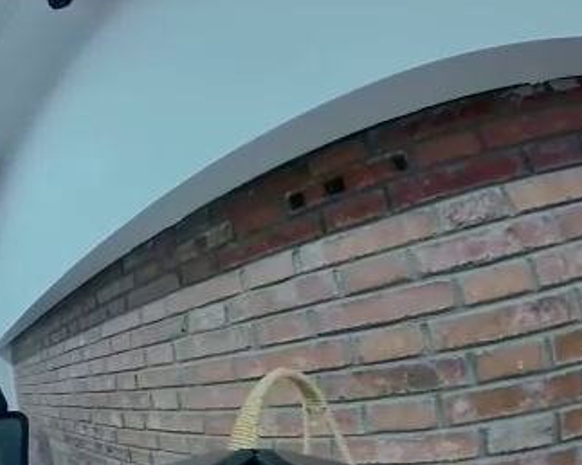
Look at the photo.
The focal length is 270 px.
Depth-wise, point (x=54, y=359) or point (x=206, y=433): which comes first?
Answer: point (x=206, y=433)
Which is the closer of the two, point (x=71, y=119) or point (x=53, y=287)?
Answer: point (x=53, y=287)
From the camera's viewpoint, is point (x=309, y=464) closer in than point (x=406, y=327)?
Answer: yes
Could you work out the distance between point (x=53, y=287) and point (x=71, y=119)?
Answer: 26.0 inches
How far away from the viewer does point (x=168, y=460) sit?
Answer: 19.3 inches
